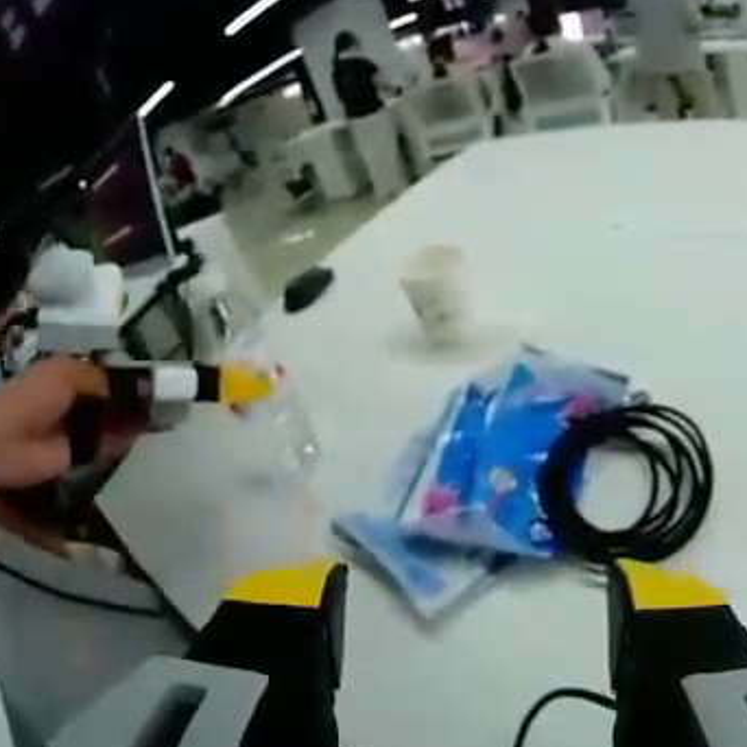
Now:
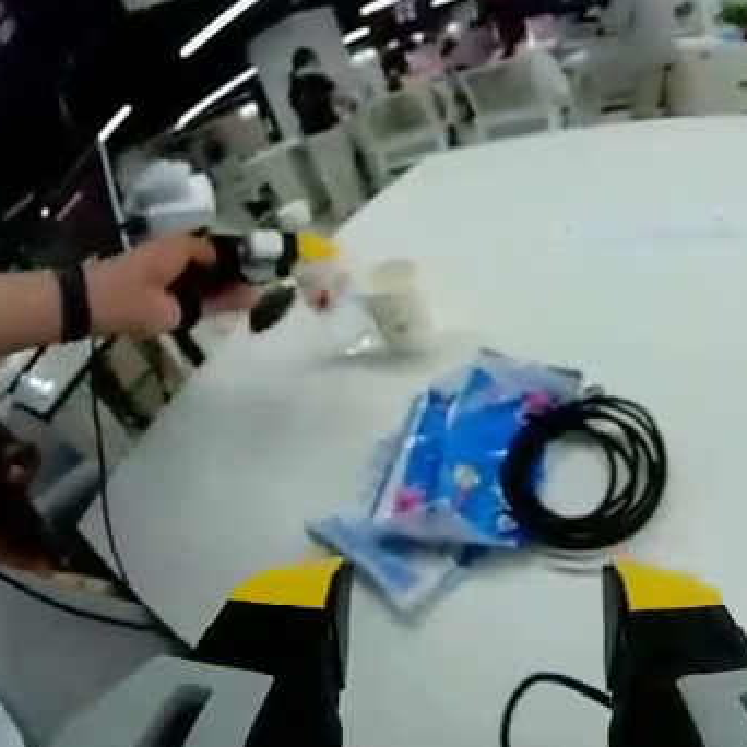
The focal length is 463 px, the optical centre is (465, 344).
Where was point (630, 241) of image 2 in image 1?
[679, 242]
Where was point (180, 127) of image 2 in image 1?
[222, 105]
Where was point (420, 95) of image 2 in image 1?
[466, 82]
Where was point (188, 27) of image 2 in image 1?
[233, 6]
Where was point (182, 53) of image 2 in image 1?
[226, 31]
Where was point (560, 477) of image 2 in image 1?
[600, 486]
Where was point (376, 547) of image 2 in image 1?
[403, 548]
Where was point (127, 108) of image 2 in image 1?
[170, 84]
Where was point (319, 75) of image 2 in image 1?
[363, 59]
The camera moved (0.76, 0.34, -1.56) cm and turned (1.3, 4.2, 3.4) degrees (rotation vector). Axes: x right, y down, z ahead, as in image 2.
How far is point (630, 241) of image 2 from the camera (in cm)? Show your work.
Same point in image 1: (679, 242)
Lens distortion: too large to triangulate
Depth by eye: about 52.1 cm
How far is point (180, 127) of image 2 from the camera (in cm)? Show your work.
Same point in image 1: (222, 105)
Lens distortion: too large to triangulate
Depth by eye: about 400.6 cm
